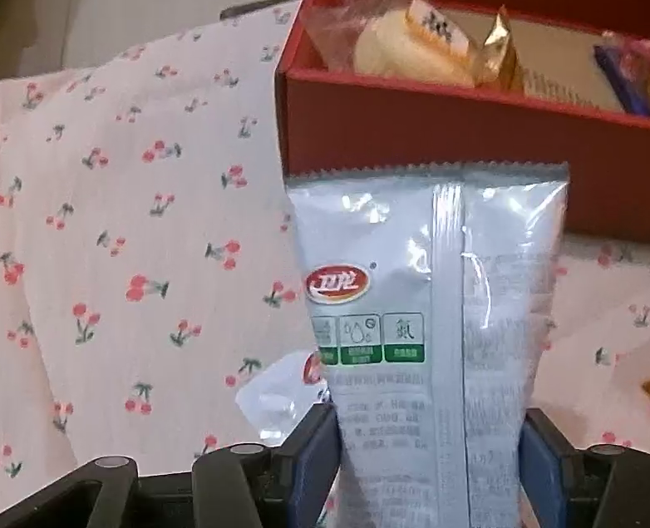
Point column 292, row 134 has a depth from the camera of 23.7cm.
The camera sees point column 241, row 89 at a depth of 31.2cm.
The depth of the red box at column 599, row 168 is 22.5cm.
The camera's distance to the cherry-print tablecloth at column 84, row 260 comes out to 25.0cm.
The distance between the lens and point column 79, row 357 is 22.5cm.
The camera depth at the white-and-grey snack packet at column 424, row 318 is 13.7cm.
